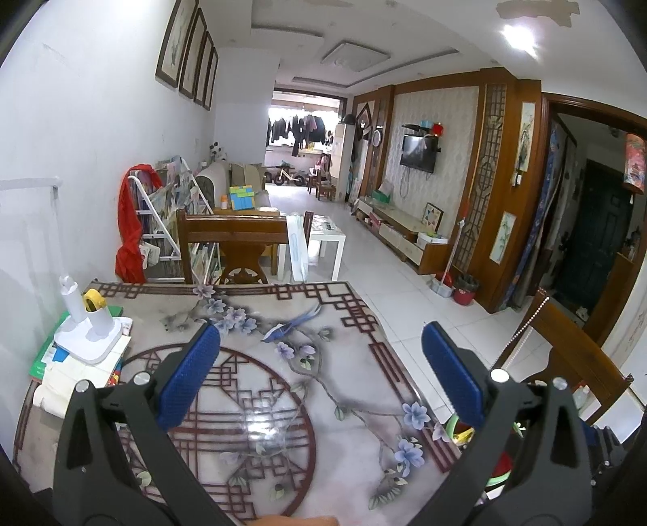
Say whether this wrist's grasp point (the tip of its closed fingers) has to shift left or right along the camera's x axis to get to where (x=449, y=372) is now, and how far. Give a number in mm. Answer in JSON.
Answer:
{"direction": "right", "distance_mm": 52}

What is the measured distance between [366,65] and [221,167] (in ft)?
8.122

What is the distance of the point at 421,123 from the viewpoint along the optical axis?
2.666 metres

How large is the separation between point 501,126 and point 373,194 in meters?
2.416

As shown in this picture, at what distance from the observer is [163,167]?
1153 millimetres

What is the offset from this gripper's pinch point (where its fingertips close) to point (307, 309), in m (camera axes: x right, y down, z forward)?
(-0.036, 0.114, 0.527)

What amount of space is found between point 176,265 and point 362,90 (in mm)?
4766

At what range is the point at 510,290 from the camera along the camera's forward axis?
195.0 centimetres

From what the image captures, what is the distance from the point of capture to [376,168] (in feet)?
13.108

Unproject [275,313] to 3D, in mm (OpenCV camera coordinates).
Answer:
(-118, 153, 619)

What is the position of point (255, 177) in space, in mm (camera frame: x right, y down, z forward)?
(-893, -1043, 3211)

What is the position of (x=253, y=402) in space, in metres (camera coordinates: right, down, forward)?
(-0.121, 0.267, 0.379)

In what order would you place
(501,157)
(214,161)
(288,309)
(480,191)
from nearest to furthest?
(288,309), (501,157), (480,191), (214,161)

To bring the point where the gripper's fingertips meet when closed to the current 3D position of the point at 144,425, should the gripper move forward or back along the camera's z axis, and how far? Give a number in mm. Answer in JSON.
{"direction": "back", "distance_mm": 85}

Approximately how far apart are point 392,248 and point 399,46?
2.529 m

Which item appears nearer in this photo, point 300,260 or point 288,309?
point 288,309

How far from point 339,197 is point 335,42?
324.2 cm

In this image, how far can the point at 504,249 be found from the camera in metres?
1.863

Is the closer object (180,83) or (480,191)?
(180,83)

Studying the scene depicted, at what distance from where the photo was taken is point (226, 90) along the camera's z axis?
2.636 meters

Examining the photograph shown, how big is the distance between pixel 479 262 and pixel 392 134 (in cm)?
251.7

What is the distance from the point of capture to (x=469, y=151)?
2188mm

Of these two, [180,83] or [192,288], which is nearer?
[192,288]

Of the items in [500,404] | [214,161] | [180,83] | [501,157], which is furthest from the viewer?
[214,161]

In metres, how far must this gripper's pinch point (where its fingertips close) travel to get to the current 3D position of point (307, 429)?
0.339

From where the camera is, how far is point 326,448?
314 millimetres

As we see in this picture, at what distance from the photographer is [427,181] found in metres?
2.933
